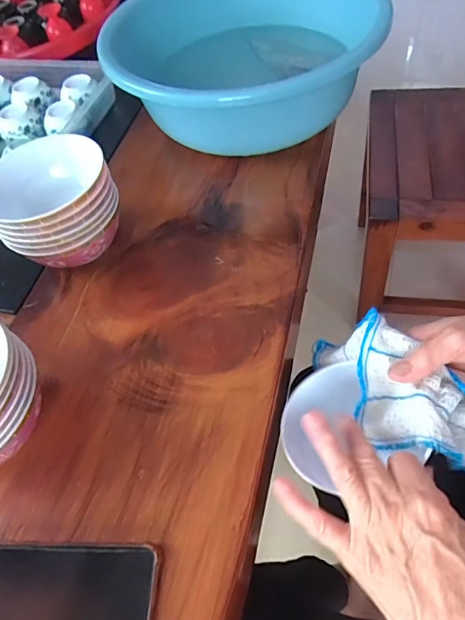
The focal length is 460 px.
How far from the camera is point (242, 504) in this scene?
317 millimetres

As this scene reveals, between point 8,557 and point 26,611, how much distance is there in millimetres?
37

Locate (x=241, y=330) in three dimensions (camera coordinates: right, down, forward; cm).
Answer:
(0.8, 1.7, 39.7)

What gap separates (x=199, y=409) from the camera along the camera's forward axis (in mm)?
362

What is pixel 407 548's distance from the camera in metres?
0.257

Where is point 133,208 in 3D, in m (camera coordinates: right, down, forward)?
(-0.109, -0.113, 0.506)

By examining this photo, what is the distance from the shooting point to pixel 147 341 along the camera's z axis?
0.403 m

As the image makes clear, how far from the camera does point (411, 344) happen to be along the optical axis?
349 millimetres

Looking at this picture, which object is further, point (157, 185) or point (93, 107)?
point (93, 107)

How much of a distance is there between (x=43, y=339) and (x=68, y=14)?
2.239 ft

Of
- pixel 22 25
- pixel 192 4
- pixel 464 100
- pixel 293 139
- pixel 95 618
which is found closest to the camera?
pixel 95 618

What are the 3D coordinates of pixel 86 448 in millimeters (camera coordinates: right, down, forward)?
(-112, 106, 361)

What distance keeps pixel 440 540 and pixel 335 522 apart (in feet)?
0.206

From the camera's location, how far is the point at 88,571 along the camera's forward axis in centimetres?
30.2

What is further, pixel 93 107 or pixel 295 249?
pixel 93 107

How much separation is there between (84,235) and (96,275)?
0.189 feet

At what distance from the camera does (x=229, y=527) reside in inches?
12.20

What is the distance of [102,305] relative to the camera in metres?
0.435

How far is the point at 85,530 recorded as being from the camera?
0.325 m

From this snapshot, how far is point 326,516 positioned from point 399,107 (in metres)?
0.914

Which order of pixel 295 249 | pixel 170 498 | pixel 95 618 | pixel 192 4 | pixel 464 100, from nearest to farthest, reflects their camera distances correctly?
pixel 95 618
pixel 170 498
pixel 295 249
pixel 192 4
pixel 464 100

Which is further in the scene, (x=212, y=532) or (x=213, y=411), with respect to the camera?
(x=213, y=411)

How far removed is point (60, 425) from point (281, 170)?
33.6 cm
